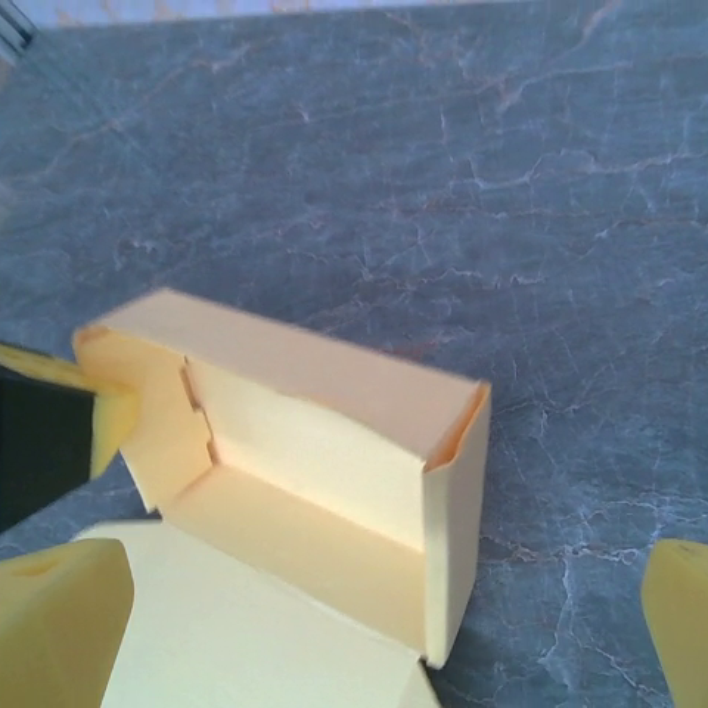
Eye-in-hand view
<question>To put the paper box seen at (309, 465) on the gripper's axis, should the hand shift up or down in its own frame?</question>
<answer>Down.</answer>
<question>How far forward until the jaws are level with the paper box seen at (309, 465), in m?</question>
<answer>About 0.138m.</answer>
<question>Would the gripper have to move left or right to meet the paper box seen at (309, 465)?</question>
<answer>Left.</answer>
